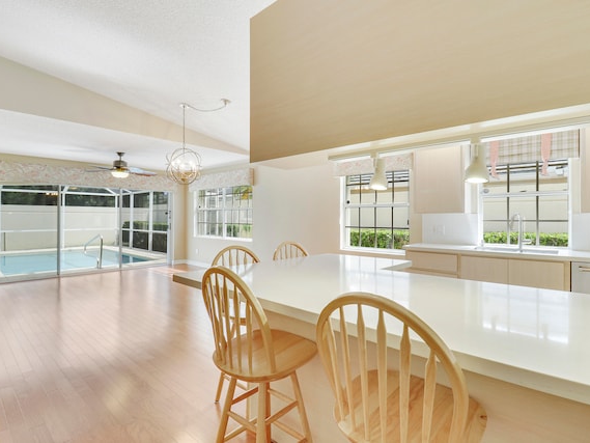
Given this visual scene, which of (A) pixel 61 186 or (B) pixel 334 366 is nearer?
(B) pixel 334 366

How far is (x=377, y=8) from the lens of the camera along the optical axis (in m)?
1.33

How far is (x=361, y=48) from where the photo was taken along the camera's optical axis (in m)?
1.40

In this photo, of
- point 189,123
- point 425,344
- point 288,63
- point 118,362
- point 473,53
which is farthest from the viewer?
point 189,123

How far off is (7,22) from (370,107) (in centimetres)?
365

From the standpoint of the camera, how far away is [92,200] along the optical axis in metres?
7.23

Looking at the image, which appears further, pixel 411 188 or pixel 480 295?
pixel 411 188

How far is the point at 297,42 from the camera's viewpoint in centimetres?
163

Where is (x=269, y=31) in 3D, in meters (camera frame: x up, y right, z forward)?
(1.05, -0.14, 1.76)

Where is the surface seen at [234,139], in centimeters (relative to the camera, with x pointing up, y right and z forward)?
(139, -101, 543)

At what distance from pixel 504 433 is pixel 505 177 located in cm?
340

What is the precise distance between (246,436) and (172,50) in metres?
3.33

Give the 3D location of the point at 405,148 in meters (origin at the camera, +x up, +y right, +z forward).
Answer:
(0.35, 0.54, 1.52)

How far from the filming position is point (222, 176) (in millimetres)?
7151

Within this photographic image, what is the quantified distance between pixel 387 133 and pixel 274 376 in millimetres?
1122

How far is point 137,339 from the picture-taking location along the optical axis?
3274 mm

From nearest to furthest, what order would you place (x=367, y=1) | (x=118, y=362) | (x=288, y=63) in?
(x=367, y=1), (x=288, y=63), (x=118, y=362)

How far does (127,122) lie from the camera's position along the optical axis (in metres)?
4.55

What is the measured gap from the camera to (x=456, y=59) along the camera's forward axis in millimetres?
1143

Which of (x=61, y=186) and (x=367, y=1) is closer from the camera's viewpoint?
(x=367, y=1)

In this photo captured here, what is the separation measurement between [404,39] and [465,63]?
0.88 feet

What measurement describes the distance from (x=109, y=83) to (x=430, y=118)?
414 cm

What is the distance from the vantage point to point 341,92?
148cm
